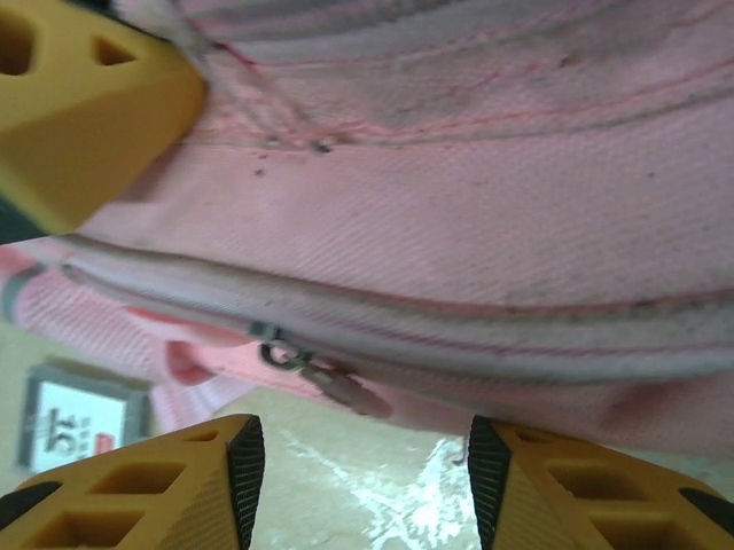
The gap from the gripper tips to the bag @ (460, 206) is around six centimetres.
